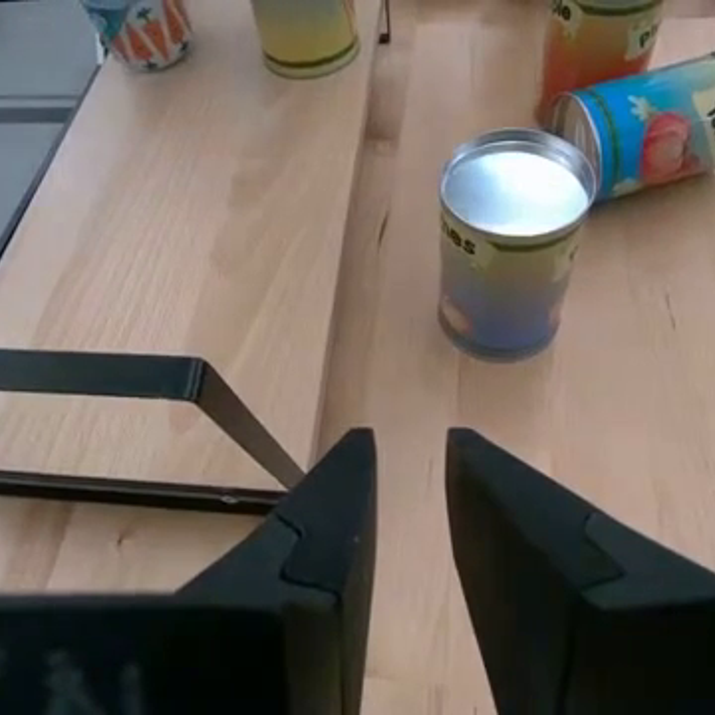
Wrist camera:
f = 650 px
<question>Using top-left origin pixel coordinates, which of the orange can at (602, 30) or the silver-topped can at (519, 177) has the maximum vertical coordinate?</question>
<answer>the silver-topped can</answer>
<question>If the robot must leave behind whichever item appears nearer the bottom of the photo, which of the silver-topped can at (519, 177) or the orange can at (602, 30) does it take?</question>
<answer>the orange can</answer>
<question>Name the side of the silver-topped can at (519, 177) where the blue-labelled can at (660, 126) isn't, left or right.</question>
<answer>left</answer>
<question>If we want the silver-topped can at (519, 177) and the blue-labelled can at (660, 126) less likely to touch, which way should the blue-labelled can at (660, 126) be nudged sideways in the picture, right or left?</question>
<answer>right</answer>
